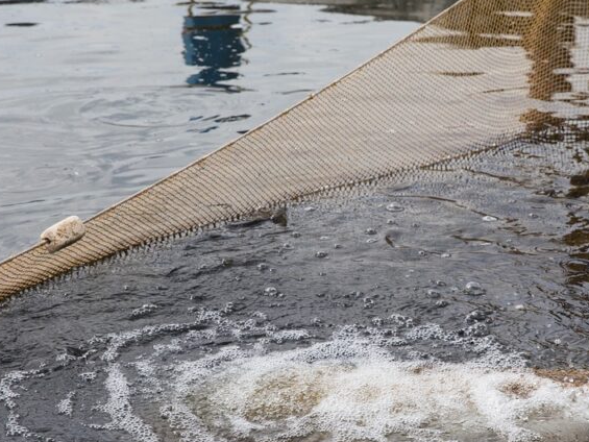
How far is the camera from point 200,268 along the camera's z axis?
15.7 ft

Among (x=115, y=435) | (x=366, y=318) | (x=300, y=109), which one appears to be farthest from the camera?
(x=300, y=109)

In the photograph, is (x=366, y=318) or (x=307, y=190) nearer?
(x=366, y=318)

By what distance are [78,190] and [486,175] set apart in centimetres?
226

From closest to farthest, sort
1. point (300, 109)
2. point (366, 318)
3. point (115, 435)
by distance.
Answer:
point (115, 435)
point (366, 318)
point (300, 109)

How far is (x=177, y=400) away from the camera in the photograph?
12.5ft

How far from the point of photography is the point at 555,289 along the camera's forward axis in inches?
177

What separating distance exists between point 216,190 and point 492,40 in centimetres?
187

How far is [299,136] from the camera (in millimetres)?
5391

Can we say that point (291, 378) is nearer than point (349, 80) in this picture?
Yes

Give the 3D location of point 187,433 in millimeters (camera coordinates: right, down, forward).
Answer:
(-368, 732, 3609)

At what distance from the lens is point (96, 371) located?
4.03m

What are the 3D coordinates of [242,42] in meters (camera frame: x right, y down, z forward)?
(-0.42, -1.46, 8.51)

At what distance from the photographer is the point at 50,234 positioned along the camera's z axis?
4.44m

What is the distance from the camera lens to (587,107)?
6209 mm

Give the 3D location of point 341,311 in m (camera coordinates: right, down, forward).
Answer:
(0.20, 0.38, 4.40)

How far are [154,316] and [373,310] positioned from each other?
0.92 m

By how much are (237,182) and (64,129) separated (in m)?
1.94

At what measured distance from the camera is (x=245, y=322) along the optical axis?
4340 millimetres

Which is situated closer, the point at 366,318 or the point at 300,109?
the point at 366,318

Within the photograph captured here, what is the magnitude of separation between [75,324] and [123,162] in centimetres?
198

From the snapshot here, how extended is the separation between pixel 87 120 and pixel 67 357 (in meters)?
3.03

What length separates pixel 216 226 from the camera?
204 inches
